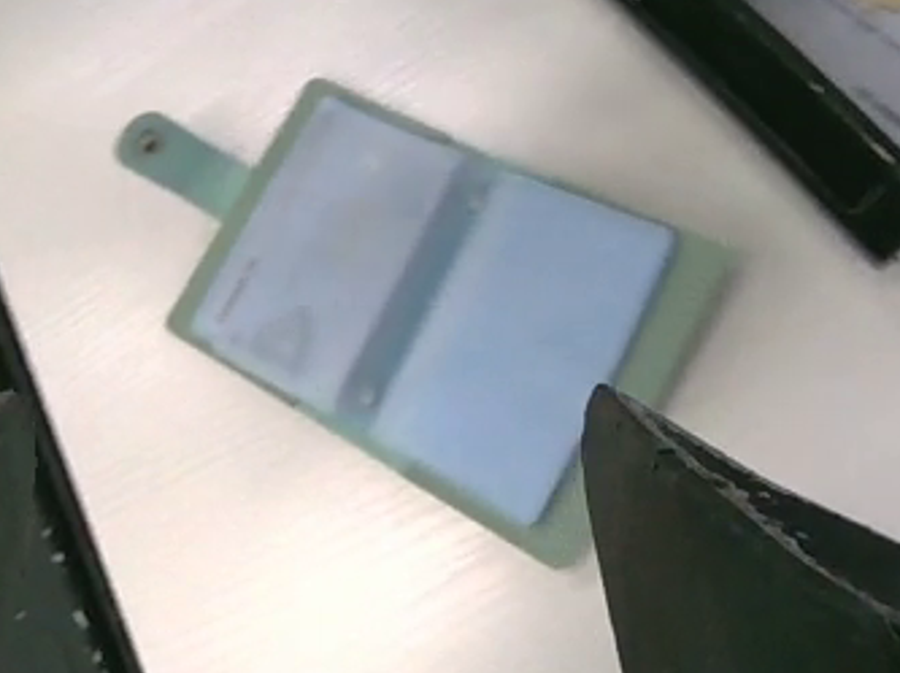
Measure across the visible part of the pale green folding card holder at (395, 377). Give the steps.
True size ~ 9.9 cm
Edge pixels: (314, 416), (460, 147)
Size in pixels = sqrt((460 - 314)**2 + (416 - 147)**2) = 306 px
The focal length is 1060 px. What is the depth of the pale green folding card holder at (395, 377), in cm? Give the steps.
Depth = focal length * true size / size in pixels = 1060 * 9.9 / 306 = 34.3 cm
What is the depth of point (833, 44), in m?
0.312
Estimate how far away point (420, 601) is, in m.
0.322
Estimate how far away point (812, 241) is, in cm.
31.1
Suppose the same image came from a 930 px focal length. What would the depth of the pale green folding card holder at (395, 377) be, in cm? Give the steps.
Depth = focal length * true size / size in pixels = 930 * 9.9 / 306 = 30.1 cm
